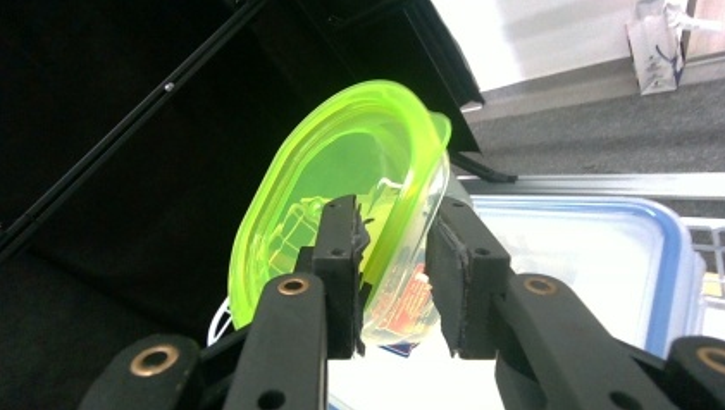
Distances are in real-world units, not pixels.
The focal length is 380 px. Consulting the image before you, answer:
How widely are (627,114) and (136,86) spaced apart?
5.027ft

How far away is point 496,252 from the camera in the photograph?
0.248 feet

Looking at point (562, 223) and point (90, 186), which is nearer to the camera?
point (562, 223)

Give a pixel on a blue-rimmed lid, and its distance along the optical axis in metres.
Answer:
[582,257], 0.139 metres

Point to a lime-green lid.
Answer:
(341, 171)

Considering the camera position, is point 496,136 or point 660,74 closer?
point 660,74

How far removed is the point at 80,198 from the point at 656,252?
1.14 metres

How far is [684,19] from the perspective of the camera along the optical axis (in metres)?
1.13

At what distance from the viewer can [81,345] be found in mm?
966

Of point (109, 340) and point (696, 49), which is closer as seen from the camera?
point (109, 340)

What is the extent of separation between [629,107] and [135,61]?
61.23 inches

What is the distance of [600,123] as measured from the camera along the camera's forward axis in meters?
1.31

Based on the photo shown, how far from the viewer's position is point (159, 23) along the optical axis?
3.377 feet

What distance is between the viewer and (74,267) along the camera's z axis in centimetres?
94.4

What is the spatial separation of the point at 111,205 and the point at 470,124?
4.743 feet

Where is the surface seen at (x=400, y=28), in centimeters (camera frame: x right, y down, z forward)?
(11.6, -53.6, 113.4)

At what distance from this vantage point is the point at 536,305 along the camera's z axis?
0.214 ft

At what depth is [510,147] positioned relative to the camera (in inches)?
58.86

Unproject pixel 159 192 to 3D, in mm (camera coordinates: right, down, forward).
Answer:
(-571, -36, 1046)
